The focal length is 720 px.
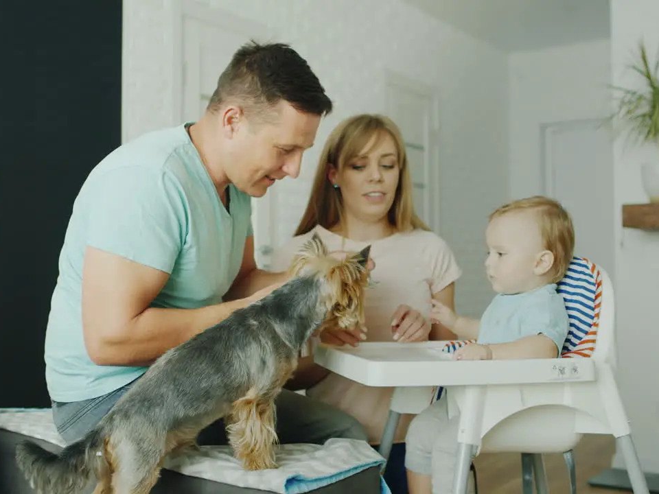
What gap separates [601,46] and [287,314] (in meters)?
6.03

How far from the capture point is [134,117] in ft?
11.1

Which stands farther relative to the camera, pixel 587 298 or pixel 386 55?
pixel 386 55

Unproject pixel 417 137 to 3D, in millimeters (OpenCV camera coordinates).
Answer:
(712, -886, 5857)

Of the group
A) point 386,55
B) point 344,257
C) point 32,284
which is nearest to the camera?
point 344,257

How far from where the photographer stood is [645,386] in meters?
3.80

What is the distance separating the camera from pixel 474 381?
4.35 feet

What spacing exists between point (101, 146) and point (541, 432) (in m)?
2.42

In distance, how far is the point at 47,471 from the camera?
1209mm

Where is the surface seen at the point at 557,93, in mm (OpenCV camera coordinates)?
(2128, -1436, 6813)

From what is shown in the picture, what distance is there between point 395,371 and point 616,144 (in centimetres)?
314

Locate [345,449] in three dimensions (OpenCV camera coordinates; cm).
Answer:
(3, 43, 154)

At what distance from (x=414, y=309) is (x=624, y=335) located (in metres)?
2.19

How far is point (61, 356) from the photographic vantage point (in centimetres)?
153

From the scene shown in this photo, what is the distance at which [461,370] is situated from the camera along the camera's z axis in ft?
4.34

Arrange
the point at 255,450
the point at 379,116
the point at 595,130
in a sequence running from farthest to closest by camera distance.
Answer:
the point at 595,130, the point at 379,116, the point at 255,450

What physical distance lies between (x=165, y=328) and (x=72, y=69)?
6.77ft

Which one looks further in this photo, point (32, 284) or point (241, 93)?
point (32, 284)

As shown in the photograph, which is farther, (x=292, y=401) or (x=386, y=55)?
(x=386, y=55)

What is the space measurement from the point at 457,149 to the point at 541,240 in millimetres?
4741

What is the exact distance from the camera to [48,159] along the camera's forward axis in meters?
2.97

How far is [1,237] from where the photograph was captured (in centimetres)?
279

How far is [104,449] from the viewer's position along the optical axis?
125cm
